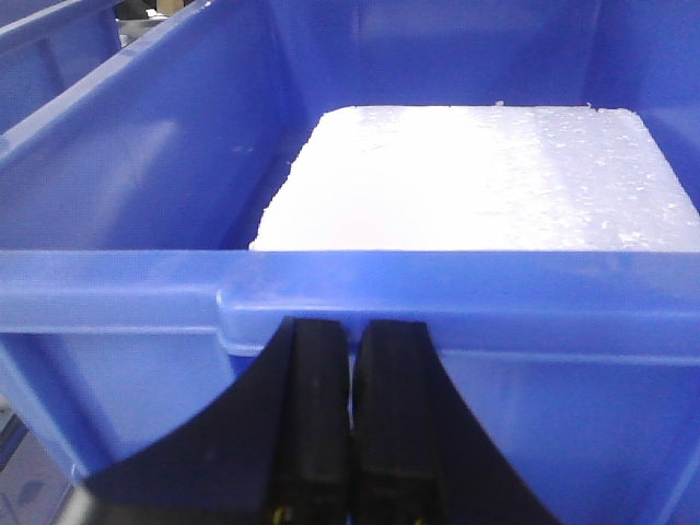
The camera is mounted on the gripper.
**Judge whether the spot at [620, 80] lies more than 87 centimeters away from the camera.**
no

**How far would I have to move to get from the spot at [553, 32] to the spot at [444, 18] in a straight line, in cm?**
~10 centimeters

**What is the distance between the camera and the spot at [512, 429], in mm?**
~158 millimeters

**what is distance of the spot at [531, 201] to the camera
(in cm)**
~32 centimeters

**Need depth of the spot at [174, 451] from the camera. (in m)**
~0.07 meters

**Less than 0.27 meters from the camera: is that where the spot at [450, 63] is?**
no

